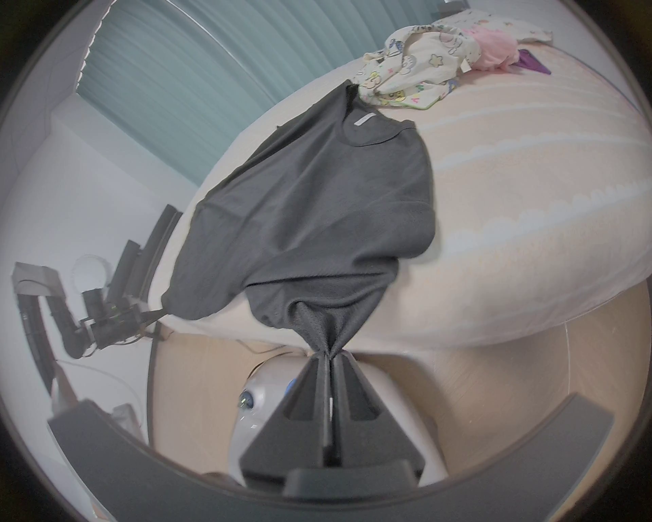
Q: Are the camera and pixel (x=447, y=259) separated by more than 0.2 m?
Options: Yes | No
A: No
